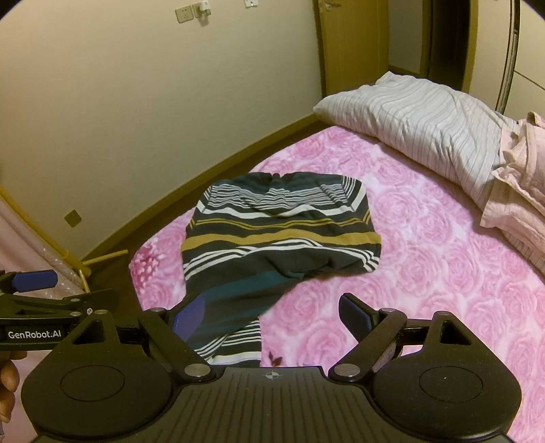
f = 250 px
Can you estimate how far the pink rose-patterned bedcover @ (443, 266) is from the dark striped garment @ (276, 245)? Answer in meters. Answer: Close to 0.404 meters.
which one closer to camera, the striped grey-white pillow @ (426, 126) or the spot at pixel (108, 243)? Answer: The striped grey-white pillow @ (426, 126) sits closer.
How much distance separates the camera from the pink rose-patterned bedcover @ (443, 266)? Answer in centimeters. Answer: That's 48.3 centimeters.
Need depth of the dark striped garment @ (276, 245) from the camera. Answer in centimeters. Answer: 47.1 centimeters, roughly.
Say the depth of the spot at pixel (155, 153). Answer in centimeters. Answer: The spot at pixel (155, 153) sits about 120.7 centimeters away.
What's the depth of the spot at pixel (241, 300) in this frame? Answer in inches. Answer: It's 18.2 inches away.
